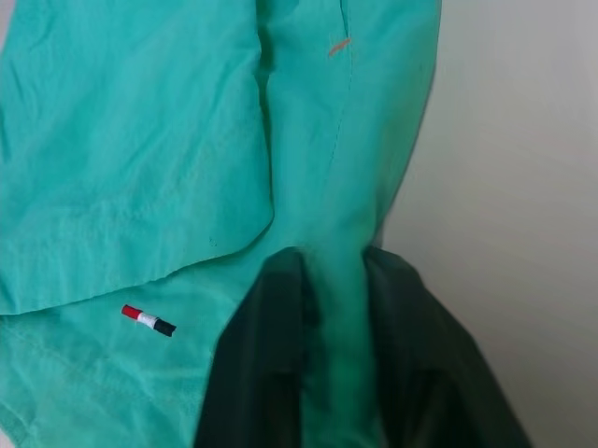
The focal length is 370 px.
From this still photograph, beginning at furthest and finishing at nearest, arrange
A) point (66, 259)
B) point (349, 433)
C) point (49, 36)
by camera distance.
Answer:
1. point (49, 36)
2. point (66, 259)
3. point (349, 433)

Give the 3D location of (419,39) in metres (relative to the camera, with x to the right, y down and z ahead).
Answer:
(0.031, -0.048, 0.094)

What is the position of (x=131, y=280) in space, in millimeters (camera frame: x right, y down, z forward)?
(-60, 19, 131)

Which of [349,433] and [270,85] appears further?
[270,85]

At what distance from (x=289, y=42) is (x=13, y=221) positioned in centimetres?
17.0

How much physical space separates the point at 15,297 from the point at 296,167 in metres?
0.148

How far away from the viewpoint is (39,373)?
0.500 feet

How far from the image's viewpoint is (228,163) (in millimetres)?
115

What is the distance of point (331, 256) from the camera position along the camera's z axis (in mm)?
85

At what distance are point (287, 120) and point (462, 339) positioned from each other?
7.6 centimetres

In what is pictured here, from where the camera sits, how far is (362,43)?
0.333 feet

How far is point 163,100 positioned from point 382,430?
0.135 meters

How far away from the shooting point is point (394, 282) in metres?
0.071

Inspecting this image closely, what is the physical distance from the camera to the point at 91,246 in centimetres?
14.6

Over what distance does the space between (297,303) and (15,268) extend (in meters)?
0.163

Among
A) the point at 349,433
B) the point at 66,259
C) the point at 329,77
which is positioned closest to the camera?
the point at 349,433

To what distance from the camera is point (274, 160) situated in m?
0.112

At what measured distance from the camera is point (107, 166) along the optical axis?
0.157m

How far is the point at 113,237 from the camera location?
14.0cm

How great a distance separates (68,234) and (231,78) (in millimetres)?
97

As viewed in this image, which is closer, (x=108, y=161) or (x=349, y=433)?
(x=349, y=433)

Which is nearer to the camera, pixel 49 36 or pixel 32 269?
pixel 32 269

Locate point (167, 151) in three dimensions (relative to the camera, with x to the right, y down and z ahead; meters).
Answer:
(-0.048, -0.027, 0.135)
